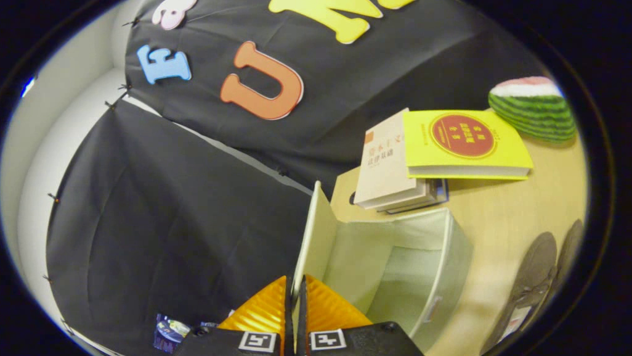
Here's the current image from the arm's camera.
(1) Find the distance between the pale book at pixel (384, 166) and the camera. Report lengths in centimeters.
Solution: Roughly 44.8 centimeters.
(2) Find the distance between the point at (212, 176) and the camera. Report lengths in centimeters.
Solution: Roughly 91.5 centimeters.
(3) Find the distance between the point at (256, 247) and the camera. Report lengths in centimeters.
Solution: Roughly 91.3 centimeters.
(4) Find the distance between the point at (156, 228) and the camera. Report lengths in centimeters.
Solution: Roughly 73.9 centimeters.
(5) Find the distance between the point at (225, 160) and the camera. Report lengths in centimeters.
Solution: Roughly 95.9 centimeters.
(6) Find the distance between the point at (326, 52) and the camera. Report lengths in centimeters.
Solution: Roughly 47.1 centimeters.
